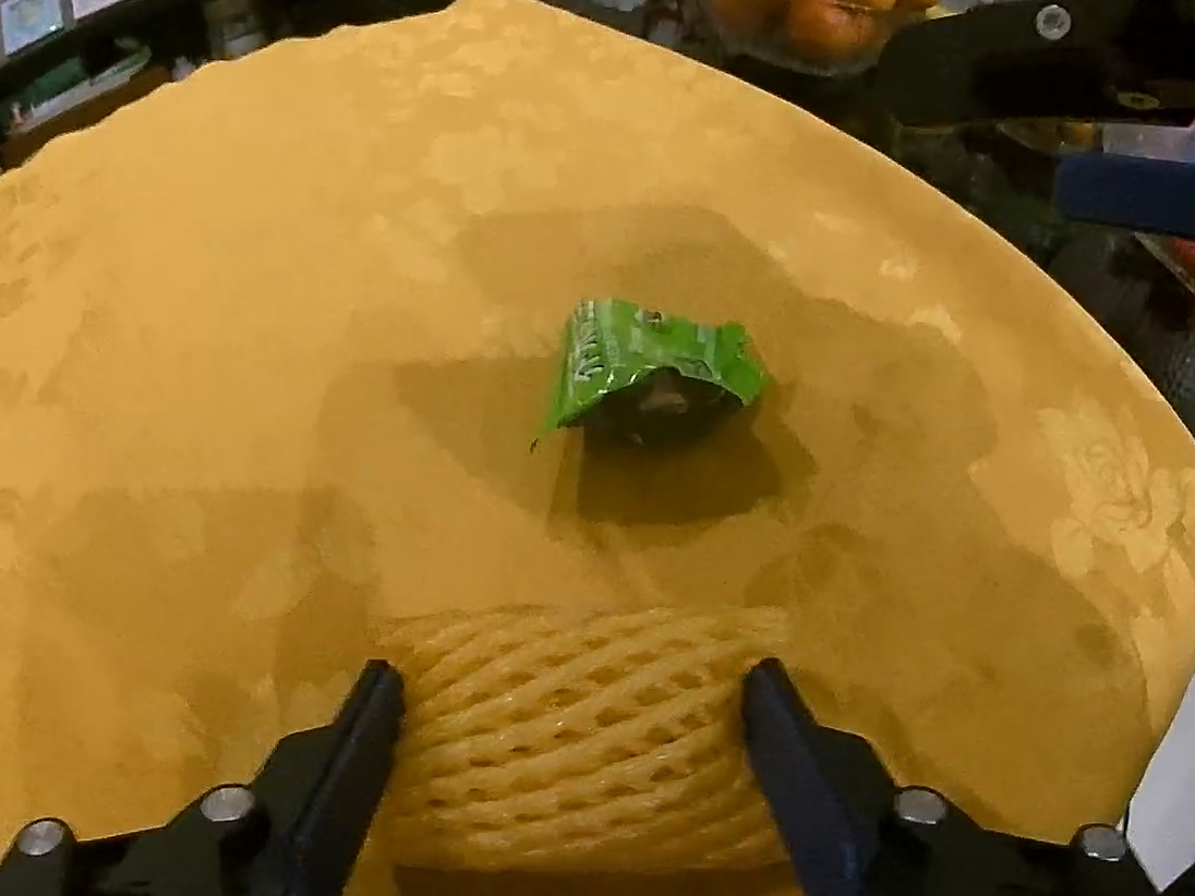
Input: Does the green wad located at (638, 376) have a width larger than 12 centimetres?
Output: Nope
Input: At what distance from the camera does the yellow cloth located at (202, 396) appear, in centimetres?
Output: 17.6 centimetres or so.
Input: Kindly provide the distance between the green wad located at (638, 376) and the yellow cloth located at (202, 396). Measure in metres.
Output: The distance is about 0.128 metres.
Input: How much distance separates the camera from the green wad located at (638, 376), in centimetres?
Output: Maybe 14.2 centimetres.
